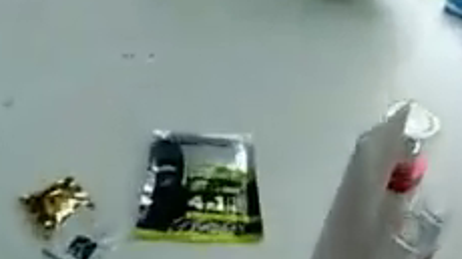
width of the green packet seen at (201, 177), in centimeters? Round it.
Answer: Probably around 12 cm.
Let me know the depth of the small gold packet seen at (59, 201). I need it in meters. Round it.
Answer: Looks like 0.40 m.
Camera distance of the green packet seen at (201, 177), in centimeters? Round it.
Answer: Maybe 44 cm.
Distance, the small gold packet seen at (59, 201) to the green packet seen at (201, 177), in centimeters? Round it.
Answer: I'd say 15 cm.
